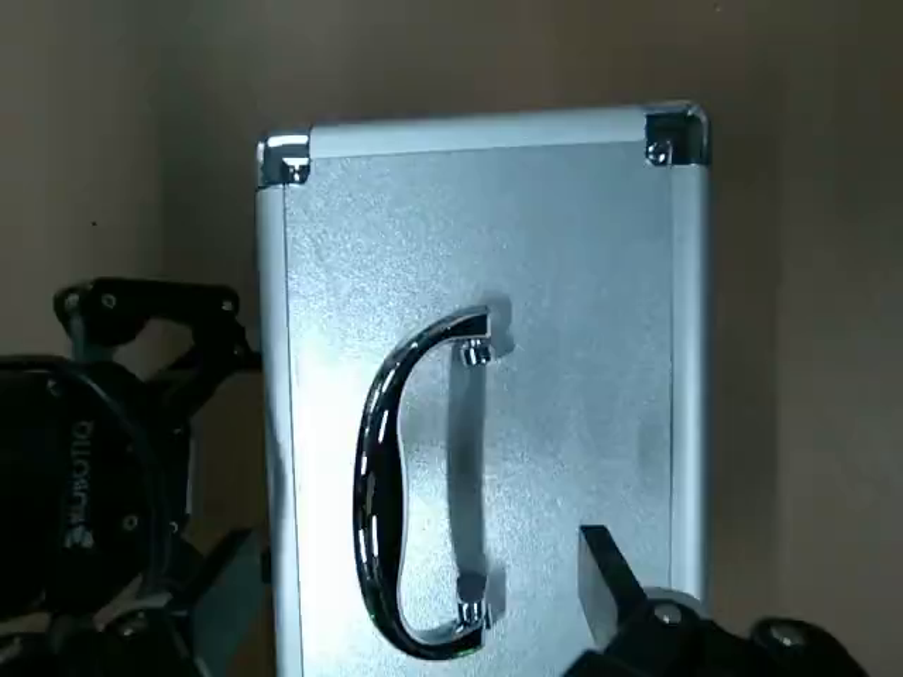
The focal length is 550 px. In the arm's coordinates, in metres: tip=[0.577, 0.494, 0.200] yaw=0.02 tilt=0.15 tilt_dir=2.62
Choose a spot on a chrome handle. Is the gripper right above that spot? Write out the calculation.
Chrome handle: at (381, 518)
Where the gripper would land: (443, 490)
Error right in the picture: about -0.013 m
Error up in the picture: about 0.002 m
Picture right, in the arm's axes = (cos(yaw), sin(yaw)) = (cos(0.02), sin(0.02)) = (1.000, 0.020)
Picture up, in the arm's axes = (-sin(yaw), cos(yaw)) = (-0.020, 1.000)
Move = error right * picture right + error up * picture up = -0.013 * (1.000, 0.020) + 0.002 * (-0.020, 1.000) = (-0.013, 0.002) m
New position = tip + move = (0.577, 0.494) + (-0.013, 0.002) = (0.564, 0.496) m
Length of the move = sqrt((-0.013)^2 + 0.002^2) = 0.013 m
Lined up (within 0.02 m)? 0.013 < 0.02, so yes
